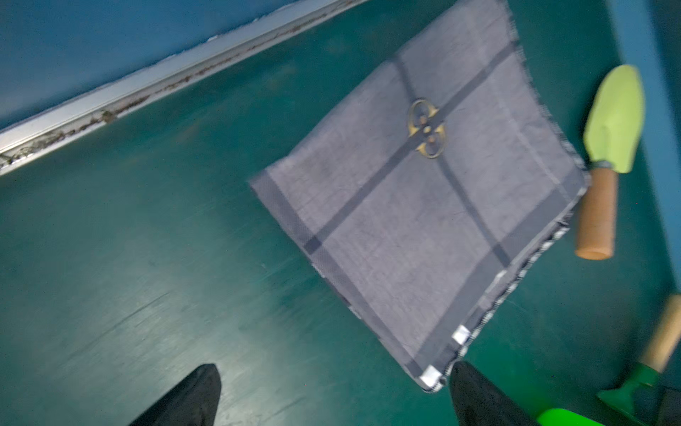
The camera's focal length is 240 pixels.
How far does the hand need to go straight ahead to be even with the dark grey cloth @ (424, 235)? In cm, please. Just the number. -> 10.0
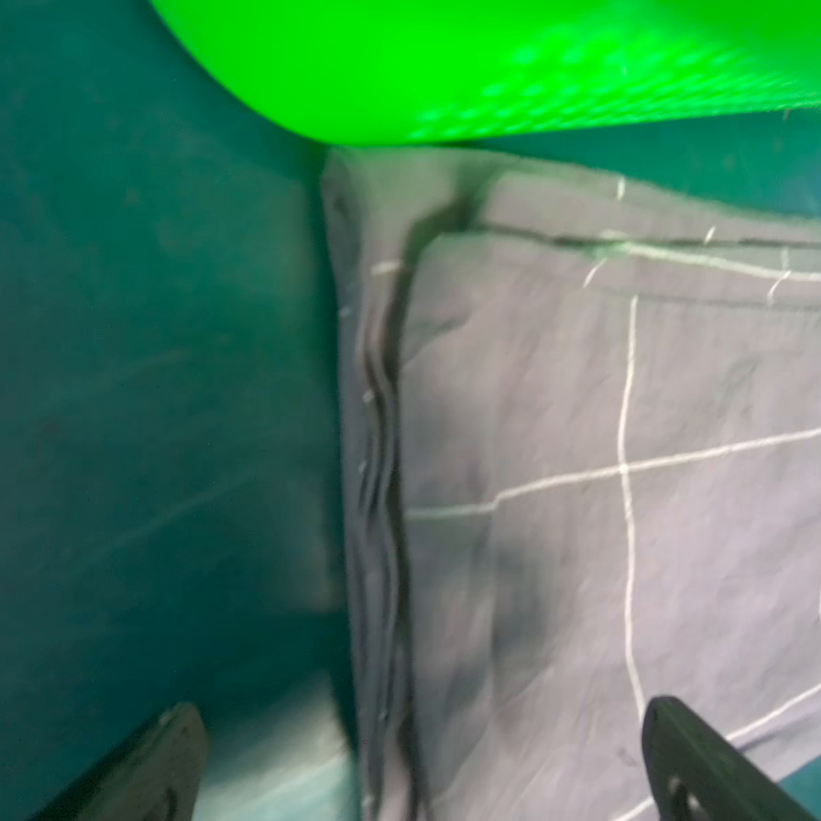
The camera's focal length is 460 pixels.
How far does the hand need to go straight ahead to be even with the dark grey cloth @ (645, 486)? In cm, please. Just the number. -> 4.1
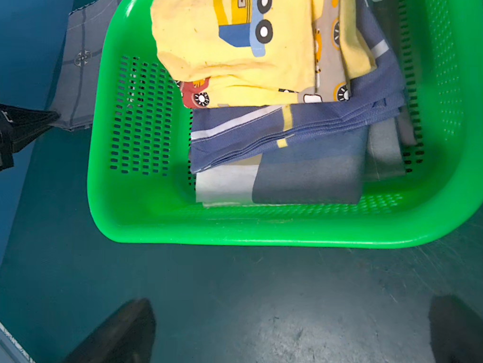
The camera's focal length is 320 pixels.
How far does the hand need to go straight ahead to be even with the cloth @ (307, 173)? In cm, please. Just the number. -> 17.0
